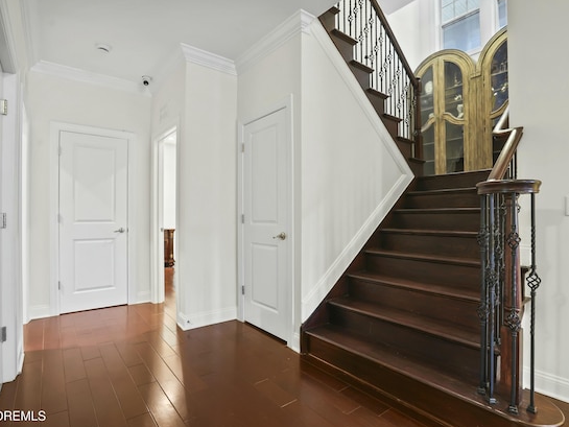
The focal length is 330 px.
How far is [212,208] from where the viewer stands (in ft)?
10.8

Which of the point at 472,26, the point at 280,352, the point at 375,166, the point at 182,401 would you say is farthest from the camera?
the point at 472,26

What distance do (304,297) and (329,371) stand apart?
0.57 meters

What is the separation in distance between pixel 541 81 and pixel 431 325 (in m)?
1.67

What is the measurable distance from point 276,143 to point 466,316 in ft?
6.40

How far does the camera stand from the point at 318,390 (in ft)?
6.76

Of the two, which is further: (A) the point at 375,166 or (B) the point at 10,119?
(A) the point at 375,166

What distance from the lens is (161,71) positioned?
11.7 ft

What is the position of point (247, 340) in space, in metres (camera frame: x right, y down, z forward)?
(-0.32, 1.10, 2.85)

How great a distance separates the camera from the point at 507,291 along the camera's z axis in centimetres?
168

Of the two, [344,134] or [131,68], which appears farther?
[131,68]

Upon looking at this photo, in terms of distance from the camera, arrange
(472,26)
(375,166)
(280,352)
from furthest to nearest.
(472,26) > (375,166) > (280,352)

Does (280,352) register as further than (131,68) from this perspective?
No

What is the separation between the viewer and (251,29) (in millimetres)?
2852

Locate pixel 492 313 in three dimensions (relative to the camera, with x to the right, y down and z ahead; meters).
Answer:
(1.04, 0.50, 1.69)

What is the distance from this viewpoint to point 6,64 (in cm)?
209

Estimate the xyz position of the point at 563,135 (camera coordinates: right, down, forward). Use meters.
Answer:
(1.66, -0.47, 2.02)

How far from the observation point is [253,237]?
322 centimetres

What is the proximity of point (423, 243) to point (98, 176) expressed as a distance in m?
3.49

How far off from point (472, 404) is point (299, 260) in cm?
141

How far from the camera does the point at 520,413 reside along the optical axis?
62.1 inches

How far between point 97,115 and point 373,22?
130 inches

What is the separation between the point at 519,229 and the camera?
2.17 metres
